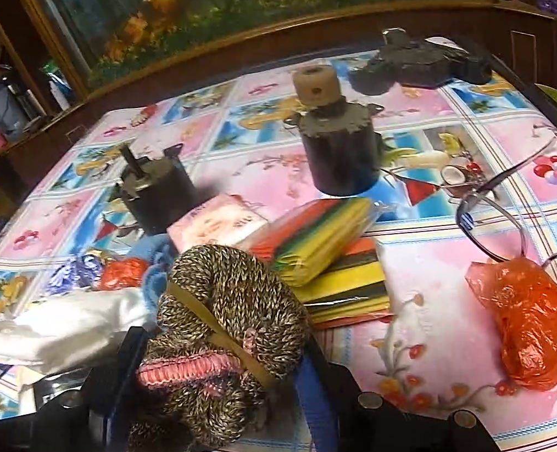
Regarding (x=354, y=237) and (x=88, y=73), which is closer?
(x=354, y=237)

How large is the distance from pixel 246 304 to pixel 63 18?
1723 mm

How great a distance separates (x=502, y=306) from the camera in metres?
0.13

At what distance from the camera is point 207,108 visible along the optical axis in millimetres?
512

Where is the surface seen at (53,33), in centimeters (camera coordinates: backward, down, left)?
(-111.8, -93.1, 98.1)

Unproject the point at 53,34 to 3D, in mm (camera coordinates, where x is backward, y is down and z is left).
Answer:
(-1115, -926, 981)

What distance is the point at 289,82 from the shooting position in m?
0.50

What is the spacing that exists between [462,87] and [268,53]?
976 mm

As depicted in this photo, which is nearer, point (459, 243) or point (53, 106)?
point (459, 243)

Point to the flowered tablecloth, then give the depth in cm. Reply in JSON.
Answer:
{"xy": [415, 361], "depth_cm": 15.4}

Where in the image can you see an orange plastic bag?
[530,317]

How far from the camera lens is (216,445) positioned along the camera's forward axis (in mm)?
87

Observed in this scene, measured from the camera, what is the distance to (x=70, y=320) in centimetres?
14.9

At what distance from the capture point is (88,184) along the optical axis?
17.25 inches

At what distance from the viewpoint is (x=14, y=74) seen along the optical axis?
1.30 metres

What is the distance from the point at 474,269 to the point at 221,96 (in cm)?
49.6

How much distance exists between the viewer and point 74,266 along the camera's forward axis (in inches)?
9.62

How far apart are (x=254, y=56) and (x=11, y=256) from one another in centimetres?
111.3

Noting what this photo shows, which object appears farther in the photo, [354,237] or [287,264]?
[354,237]
